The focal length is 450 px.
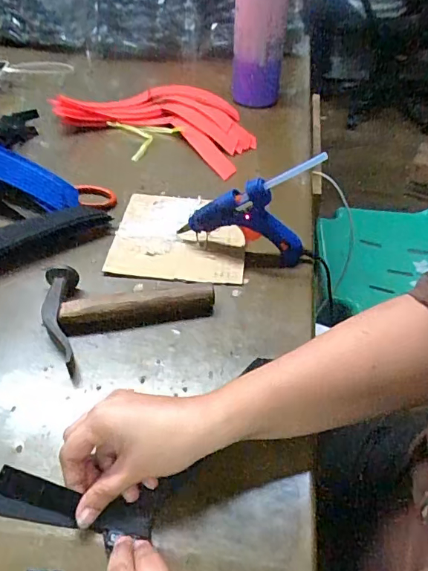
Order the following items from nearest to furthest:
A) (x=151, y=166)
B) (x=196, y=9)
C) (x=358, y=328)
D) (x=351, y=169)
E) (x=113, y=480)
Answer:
(x=113, y=480) < (x=358, y=328) < (x=151, y=166) < (x=196, y=9) < (x=351, y=169)

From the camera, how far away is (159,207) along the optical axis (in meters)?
0.587

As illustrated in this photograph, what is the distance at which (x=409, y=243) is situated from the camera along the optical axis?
40.86 inches

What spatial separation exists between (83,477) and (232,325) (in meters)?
0.201

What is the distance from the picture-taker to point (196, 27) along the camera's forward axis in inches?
39.53

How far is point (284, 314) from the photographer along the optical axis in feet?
1.541

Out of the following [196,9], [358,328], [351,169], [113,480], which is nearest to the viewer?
[113,480]

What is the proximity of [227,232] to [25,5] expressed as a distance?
760 millimetres

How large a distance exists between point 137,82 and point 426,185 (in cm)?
140.1

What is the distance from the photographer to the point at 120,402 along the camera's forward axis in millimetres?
324

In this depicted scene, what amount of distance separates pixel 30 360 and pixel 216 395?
0.189m

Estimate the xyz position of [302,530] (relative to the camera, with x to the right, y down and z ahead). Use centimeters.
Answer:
(6.4, 17.7, 32.6)

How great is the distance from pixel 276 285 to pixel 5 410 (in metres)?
0.292

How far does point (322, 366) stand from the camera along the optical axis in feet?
1.150

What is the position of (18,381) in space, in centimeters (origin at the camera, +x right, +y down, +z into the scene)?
(-17.4, 8.6, 40.2)

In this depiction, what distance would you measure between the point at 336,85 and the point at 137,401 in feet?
5.271

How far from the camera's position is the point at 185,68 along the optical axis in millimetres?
1071

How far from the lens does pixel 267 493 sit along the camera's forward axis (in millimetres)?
337

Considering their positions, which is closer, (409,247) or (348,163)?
(409,247)

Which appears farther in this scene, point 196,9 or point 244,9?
point 196,9

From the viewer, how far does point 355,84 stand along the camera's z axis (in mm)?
1632

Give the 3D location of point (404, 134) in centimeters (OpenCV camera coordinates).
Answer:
(83.9, -66.3, 198.7)
